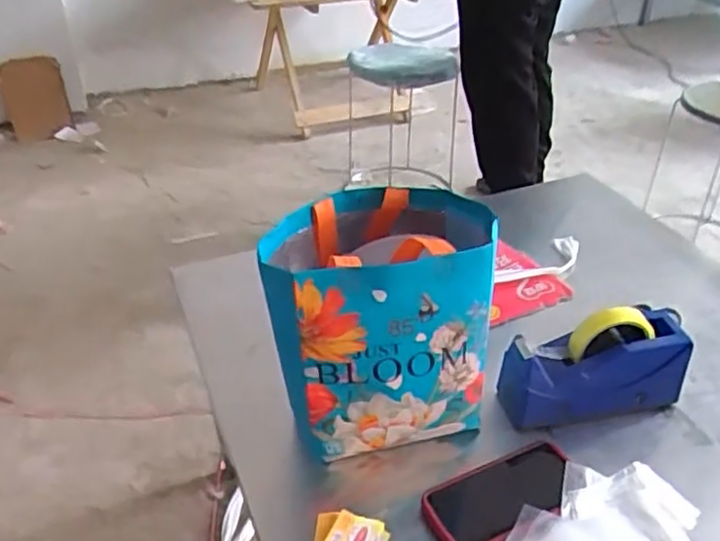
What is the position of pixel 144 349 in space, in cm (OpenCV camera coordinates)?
(-53.5, 19.7, 169.8)

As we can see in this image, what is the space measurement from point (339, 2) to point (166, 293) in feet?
4.30

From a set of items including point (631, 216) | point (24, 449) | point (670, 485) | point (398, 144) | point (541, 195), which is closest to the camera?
point (670, 485)

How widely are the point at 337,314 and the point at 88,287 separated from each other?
140.0cm

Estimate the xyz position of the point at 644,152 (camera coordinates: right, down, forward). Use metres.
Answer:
(1.030, -0.428, 2.473)

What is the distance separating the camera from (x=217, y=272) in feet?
3.49

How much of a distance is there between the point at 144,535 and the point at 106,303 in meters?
0.78

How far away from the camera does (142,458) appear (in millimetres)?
1409

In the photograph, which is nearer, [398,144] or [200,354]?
[200,354]

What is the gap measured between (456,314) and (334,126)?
218.5cm

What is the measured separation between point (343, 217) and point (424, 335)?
18.3 cm

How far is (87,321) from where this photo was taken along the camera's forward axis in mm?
1824

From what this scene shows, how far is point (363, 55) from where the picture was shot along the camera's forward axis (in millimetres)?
2206

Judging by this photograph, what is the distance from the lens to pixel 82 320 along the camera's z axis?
1.83m

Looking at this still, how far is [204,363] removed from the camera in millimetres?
978

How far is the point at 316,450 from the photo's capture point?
0.76 meters

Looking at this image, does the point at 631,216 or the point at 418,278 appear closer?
the point at 418,278

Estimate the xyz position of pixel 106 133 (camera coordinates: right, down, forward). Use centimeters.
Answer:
(-97.4, -52.5, 262.5)

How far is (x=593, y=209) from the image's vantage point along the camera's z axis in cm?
118.8

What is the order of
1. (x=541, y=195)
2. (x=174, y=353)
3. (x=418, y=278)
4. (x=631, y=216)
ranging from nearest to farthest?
(x=418, y=278) → (x=631, y=216) → (x=541, y=195) → (x=174, y=353)

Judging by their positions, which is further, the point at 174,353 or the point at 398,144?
the point at 398,144

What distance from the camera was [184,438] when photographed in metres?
1.47

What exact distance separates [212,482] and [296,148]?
5.415 ft
